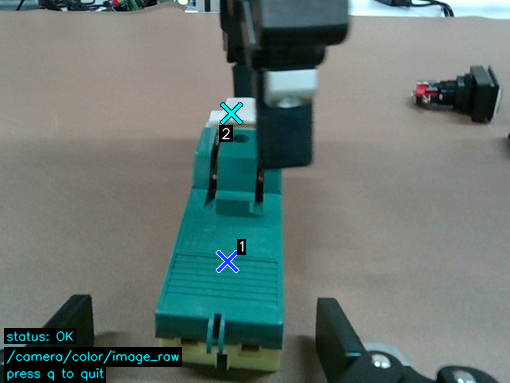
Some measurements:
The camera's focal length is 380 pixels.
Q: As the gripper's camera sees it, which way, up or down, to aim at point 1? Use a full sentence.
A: In my own camera frame, to point at point 1 I have to go up.
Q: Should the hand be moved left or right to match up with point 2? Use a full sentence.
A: To grasp point 2, the jaws have to slide right.
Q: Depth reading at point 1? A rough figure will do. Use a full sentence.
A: Point 1 is at a depth of 6 inches.
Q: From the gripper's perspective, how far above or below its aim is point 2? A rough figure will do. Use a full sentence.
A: Seen from the wrist camera, point 2 sits off the gripper axis vertically, at 4 inches up.
